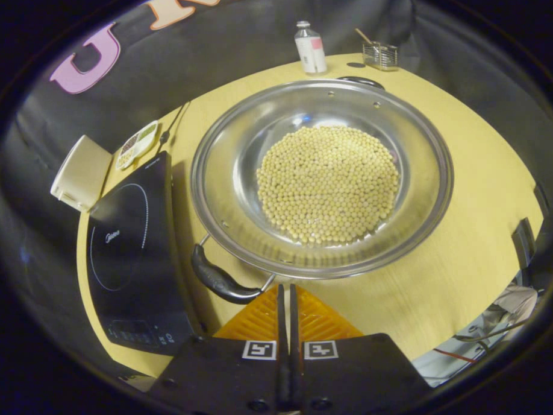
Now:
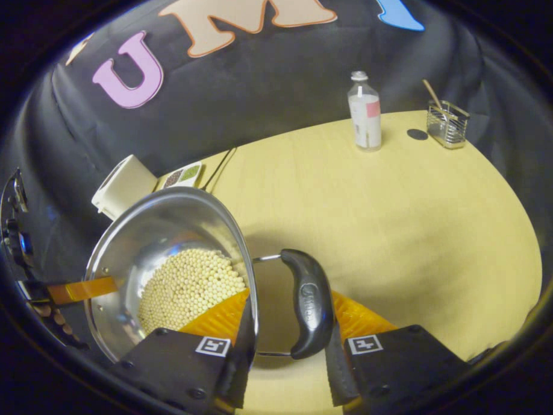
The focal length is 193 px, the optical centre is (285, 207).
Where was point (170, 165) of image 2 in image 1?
[124, 134]
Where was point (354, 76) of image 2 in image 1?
[299, 23]
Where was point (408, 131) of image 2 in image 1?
[348, 64]
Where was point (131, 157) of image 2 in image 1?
[83, 137]
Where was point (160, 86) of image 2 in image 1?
[114, 62]
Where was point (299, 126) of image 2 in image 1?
[248, 74]
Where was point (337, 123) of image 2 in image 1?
[286, 65]
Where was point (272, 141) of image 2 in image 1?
[225, 89]
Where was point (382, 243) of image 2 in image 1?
hidden
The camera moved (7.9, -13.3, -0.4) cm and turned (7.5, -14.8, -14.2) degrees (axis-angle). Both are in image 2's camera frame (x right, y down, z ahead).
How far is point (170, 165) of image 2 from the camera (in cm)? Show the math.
Same point in image 1: (124, 134)
Lens distortion: too large to triangulate
Depth by eye ≈ 59.1 cm
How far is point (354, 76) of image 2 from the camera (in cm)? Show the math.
Same point in image 1: (299, 23)
Lens distortion: too large to triangulate
Depth by eye ≈ 25.0 cm
